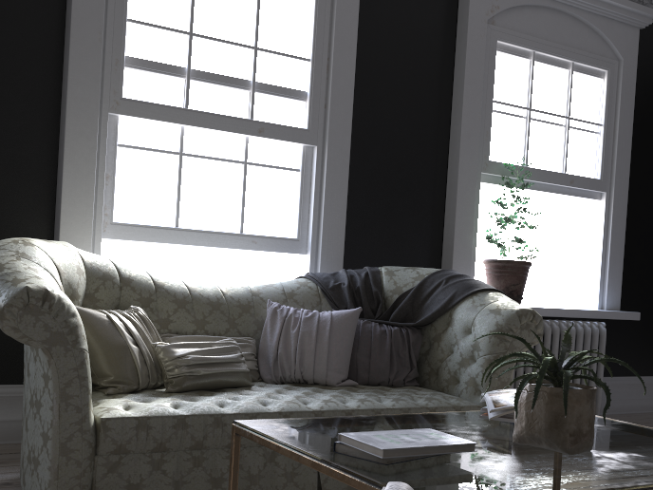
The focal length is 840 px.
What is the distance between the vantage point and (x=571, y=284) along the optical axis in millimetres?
7356

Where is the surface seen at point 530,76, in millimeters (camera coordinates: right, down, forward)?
(1593, -1315, 6594)

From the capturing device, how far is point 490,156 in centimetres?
640

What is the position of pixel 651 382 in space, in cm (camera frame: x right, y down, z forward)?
(295, 124, 743)

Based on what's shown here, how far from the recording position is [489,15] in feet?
20.7

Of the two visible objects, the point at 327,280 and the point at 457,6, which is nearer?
the point at 327,280

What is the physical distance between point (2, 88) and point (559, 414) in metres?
3.69

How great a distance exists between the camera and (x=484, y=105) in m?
6.34

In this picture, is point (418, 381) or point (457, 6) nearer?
point (418, 381)

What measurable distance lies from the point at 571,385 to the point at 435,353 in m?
2.25

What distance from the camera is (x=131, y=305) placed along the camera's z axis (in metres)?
4.39

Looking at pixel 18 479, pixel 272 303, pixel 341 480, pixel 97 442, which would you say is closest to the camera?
pixel 341 480

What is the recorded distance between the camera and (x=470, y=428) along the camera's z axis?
8.99ft

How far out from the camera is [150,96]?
16.8 ft

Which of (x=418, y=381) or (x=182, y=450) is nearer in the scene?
(x=182, y=450)

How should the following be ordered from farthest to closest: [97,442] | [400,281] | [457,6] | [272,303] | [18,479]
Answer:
[457,6]
[400,281]
[272,303]
[18,479]
[97,442]

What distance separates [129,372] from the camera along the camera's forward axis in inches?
154

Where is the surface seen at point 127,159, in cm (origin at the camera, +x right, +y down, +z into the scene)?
(-117, -50, 510)

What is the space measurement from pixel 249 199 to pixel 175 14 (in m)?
1.19

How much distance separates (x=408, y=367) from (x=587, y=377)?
234 cm

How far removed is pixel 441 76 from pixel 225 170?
1.89 m

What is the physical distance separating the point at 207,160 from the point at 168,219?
17.6 inches

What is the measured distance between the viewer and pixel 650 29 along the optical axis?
7.41 metres
